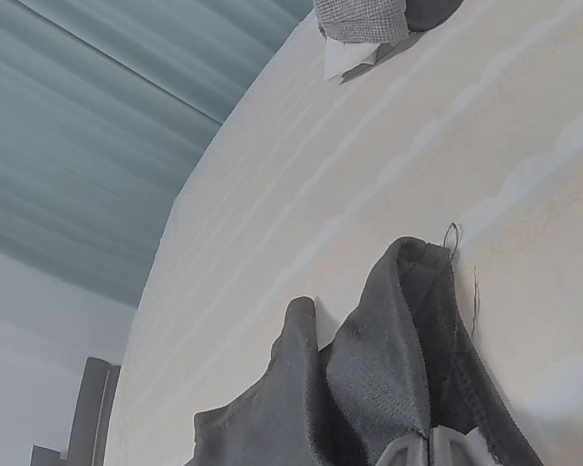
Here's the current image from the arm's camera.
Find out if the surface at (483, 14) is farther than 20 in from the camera No.
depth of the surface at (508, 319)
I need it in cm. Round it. 10 cm.
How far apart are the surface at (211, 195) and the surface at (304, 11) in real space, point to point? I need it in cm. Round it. 105 cm.
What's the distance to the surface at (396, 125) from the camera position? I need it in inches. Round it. 9 in.
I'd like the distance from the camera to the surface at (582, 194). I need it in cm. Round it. 9 cm.
